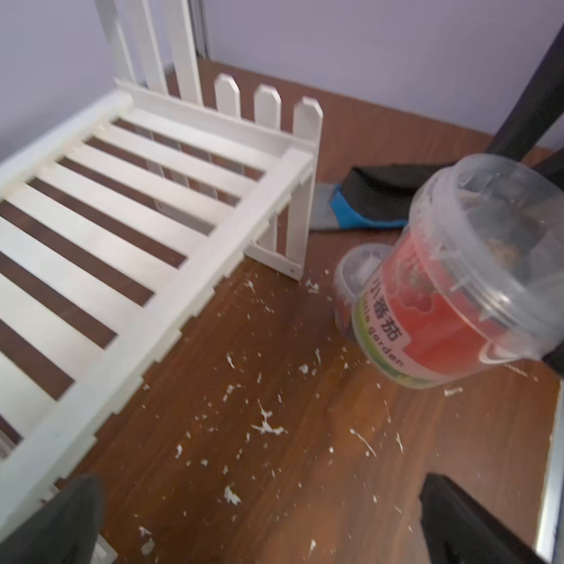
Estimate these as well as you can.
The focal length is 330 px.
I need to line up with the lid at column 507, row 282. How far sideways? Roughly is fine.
Right: 7 centimeters
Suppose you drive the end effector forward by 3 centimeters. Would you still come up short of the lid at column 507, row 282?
No
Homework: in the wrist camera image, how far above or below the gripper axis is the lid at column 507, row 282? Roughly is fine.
Up: 5 centimeters
